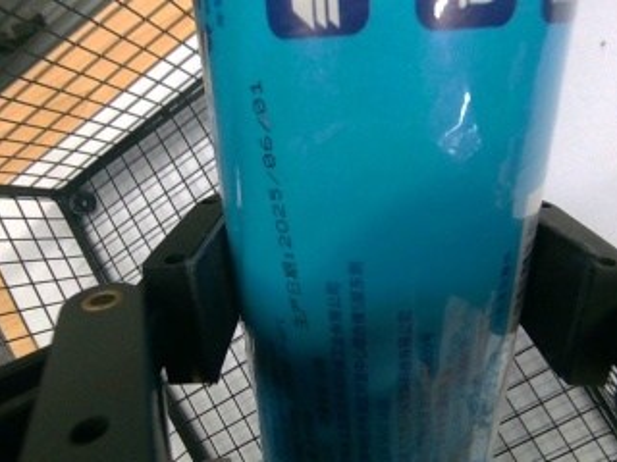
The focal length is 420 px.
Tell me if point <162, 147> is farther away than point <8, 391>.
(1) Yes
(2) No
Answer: (1) Yes
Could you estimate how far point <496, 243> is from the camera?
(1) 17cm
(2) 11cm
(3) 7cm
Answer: (3) 7cm
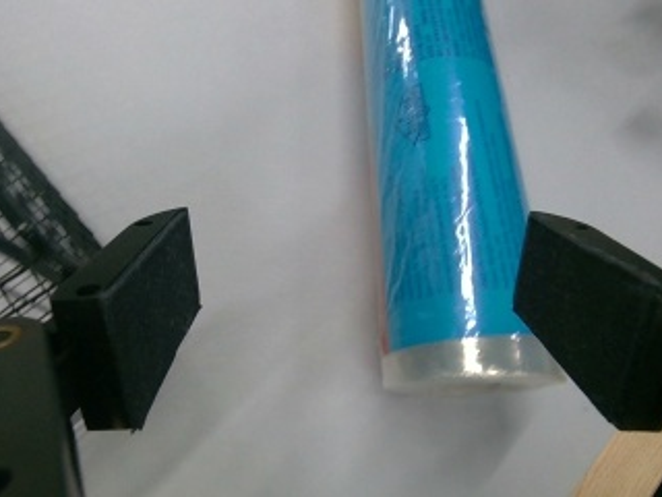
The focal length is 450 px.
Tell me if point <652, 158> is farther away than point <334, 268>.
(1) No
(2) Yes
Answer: (2) Yes
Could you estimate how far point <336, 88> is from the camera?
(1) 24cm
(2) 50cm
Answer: (1) 24cm
